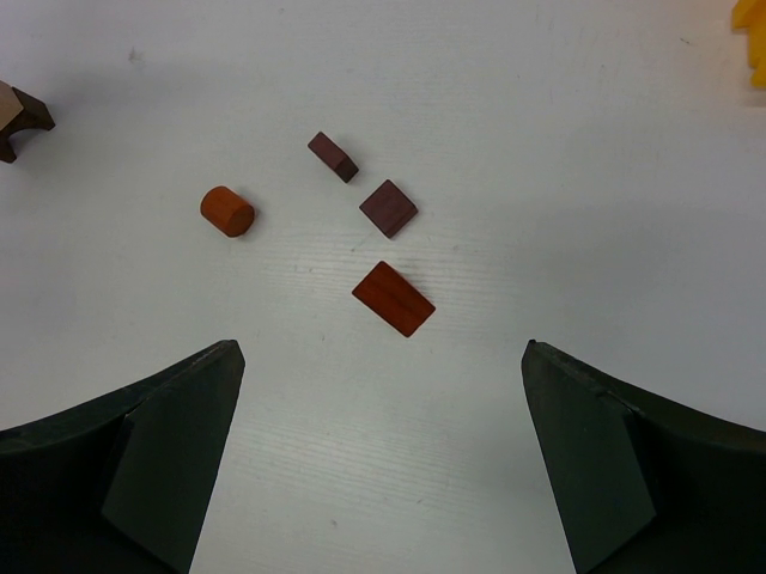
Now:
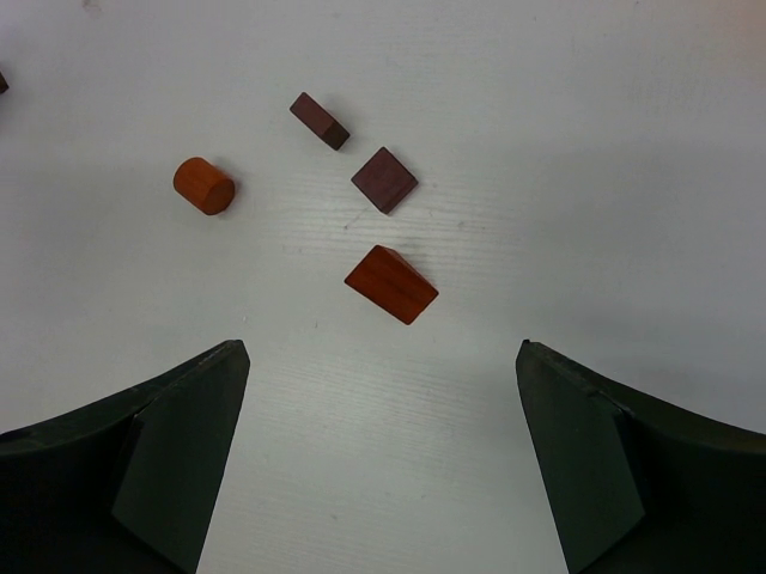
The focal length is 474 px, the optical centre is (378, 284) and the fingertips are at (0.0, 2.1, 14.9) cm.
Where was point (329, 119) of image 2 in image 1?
[341, 154]
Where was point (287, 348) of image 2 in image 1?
[295, 359]
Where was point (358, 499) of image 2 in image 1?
[357, 504]
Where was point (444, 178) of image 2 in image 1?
[442, 208]
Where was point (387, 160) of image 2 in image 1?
[391, 191]
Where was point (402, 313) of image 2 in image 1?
[403, 326]
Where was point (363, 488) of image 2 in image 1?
[362, 493]
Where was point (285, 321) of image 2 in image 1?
[294, 333]
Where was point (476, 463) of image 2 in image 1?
[472, 468]
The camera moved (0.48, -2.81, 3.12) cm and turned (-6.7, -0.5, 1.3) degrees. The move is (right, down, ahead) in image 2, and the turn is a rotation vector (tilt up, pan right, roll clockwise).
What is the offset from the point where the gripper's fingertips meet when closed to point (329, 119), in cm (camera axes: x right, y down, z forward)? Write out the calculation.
Match in image 1: (341, 154)
Lens distortion: small
With the camera's turn undone = (341, 154) rotated by (6.7, 0.5, -1.3) degrees = (340, 93)
Shift in y = 93 − 119 = -26 px
Pixels from centre = 93 − 284 = -191 px
Depth = (focal length × move down − pixels from centre × move ahead) ÷ shift = (474 × (-2.81) − (-191) × 3.12) ÷ (-26) = (-1331.94 − (-595.92)) ÷ (-26) = -736.02 ÷ (-26) = 28.3 cm
Right of the camera = (x − centre x) × depth ÷ focal length = (329 − 378) × 28.3 ÷ 474 = -2.9 cm
Down from the camera = (y − centre y) × depth ÷ focal length = (119 − 284) × 28.3 ÷ 474 = -9.9 cm
From the fingertips = (right, down, depth) − fingertips = (-2.9, -9.9, 28.3) − (0.0, 2.1, 14.9) = (-2.9, -12.0, 13.4) cm
Between the fingers? no
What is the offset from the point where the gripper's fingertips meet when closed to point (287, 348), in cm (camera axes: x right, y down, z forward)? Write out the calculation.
Match in image 1: (295, 359)
Lens distortion: small
With the camera's turn undone = (295, 359) rotated by (6.7, 0.5, -1.3) degrees = (301, 305)
Shift in y = 305 − 348 = -43 px
Pixels from centre = 305 − 284 = 21 px
Depth = (focal length × move down − pixels from centre × move ahead) ÷ shift = (474 × (-2.81) − 21 × 3.12) ÷ (-43) = (-1331.94 − 65.52) ÷ (-43) = -1397.46 ÷ (-43) = 32.5 cm
Right of the camera = (x − centre x) × depth ÷ focal length = (287 − 378) × 32.5 ÷ 474 = -6.2 cm
Down from the camera = (y − centre y) × depth ÷ focal length = (348 − 284) × 32.5 ÷ 474 = 4.4 cm
From the fingertips = (right, down, depth) − fingertips = (-6.2, 4.4, 32.5) − (0.0, 2.1, 14.9) = (-6.2, 2.3, 17.6) cm
Between the fingers? no
